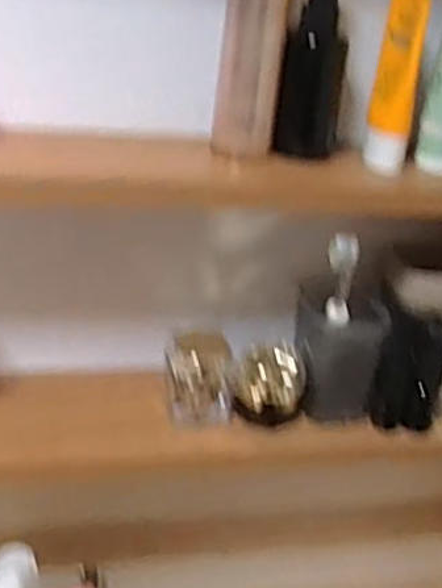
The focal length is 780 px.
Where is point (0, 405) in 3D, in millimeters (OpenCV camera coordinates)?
(-158, 77, 582)

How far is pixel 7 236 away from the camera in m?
0.568

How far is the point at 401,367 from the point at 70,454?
248mm

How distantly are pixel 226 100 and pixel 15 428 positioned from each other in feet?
0.907

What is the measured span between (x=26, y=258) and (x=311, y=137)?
229 millimetres

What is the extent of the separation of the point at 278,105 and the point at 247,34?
53mm

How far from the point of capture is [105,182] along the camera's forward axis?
54.7 centimetres

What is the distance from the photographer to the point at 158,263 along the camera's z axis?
0.607 m

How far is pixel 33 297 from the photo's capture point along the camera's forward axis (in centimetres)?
60.8

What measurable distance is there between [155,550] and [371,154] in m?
0.429

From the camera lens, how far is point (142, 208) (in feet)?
1.855

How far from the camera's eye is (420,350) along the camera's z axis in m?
0.603

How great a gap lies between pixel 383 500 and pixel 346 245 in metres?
0.359

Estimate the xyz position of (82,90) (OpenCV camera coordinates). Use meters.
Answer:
(-0.097, -0.142, 0.525)

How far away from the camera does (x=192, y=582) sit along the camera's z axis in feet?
2.805

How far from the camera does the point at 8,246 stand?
0.575 meters

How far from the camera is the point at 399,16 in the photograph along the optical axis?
0.507m

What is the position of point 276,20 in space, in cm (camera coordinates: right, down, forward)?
(3.7, -17.6, 48.0)
